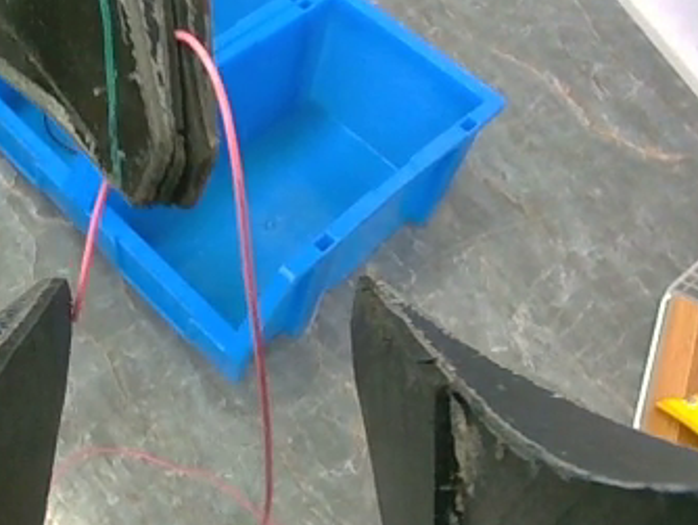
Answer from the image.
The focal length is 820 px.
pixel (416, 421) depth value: 0.107m
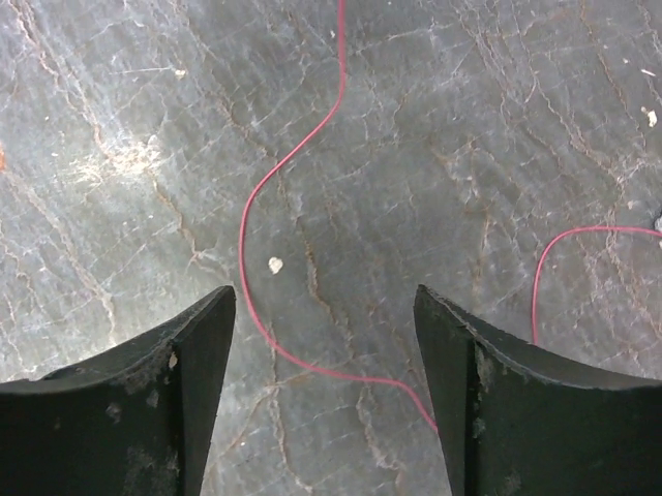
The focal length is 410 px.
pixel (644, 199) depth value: 0.202m
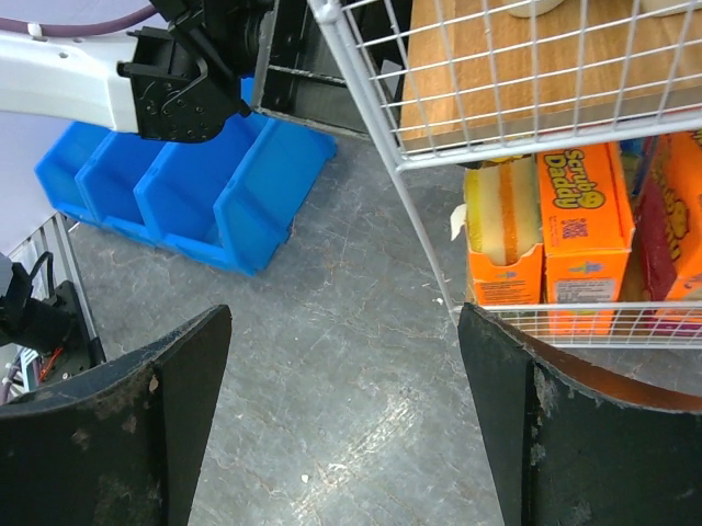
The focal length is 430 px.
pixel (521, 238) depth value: 0.268m
